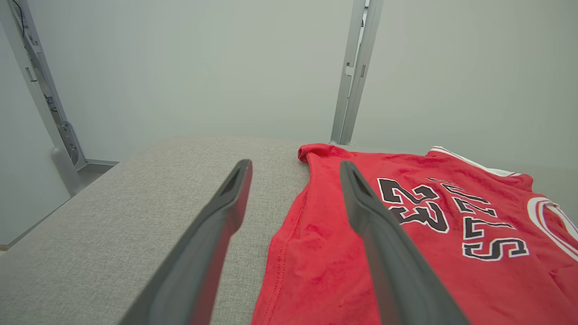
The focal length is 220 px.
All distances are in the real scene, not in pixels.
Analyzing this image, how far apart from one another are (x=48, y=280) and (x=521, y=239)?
48.5cm

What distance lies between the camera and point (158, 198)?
292 millimetres

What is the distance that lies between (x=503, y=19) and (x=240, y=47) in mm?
740

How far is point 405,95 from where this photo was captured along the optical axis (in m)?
0.695

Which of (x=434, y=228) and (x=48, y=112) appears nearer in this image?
(x=434, y=228)

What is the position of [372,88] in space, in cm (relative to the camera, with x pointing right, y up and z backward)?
(26.3, 20.8, -69.4)

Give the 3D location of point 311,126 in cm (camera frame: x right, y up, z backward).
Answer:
(8.0, 9.6, -76.8)

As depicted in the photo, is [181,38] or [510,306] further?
[181,38]

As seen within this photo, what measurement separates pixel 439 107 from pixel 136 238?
840 mm

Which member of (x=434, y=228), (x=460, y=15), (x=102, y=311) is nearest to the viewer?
(x=102, y=311)

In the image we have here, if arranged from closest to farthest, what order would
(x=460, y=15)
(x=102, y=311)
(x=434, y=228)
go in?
(x=102, y=311)
(x=434, y=228)
(x=460, y=15)

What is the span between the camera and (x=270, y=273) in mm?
204

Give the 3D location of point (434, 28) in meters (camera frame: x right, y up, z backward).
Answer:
(0.406, 0.351, -0.601)

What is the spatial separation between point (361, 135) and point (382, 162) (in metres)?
0.413

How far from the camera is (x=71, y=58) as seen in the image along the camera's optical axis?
0.699 m

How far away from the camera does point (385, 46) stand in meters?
0.635

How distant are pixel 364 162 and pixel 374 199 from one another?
1.047 ft

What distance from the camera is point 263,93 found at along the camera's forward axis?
0.723 m

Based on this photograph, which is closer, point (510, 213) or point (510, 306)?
point (510, 306)

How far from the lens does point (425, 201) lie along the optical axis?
29.1 centimetres

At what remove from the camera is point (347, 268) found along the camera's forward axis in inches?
8.30

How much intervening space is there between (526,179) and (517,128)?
54.4cm

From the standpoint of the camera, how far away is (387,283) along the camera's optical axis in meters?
0.062
